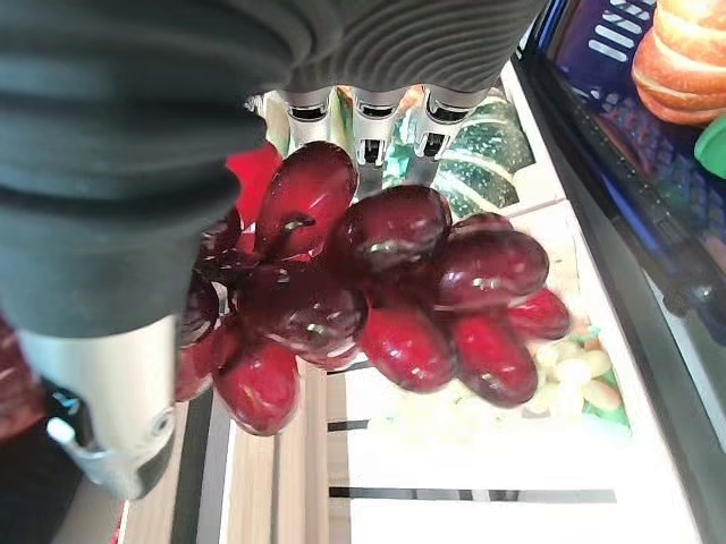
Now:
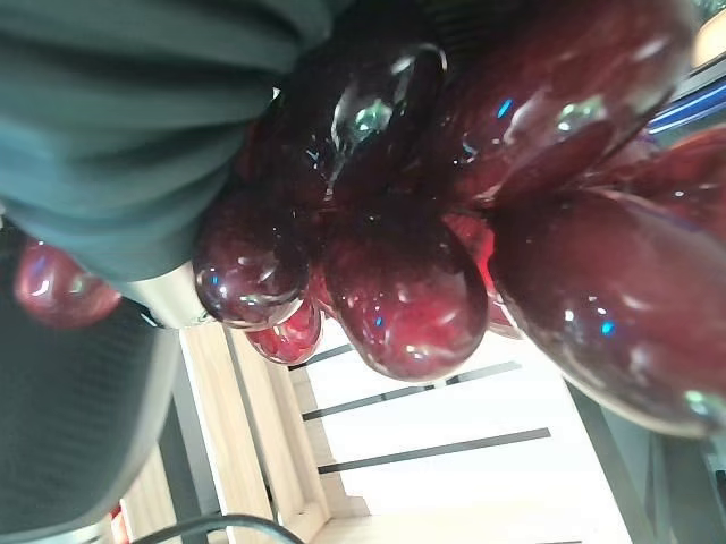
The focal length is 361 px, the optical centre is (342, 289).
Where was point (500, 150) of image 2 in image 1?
moved
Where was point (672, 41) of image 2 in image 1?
moved
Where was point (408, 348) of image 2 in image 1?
moved
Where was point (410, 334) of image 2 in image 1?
moved
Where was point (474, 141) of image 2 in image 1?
moved
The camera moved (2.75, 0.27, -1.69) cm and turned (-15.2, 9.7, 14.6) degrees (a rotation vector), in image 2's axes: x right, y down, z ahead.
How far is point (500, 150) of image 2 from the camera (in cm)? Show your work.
Match in image 1: it moved, so can't triangulate
Depth by eye ≈ 6.0 cm
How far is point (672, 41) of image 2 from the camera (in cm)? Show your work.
Match in image 1: it moved, so can't triangulate
Depth by eye ≈ 4.7 cm
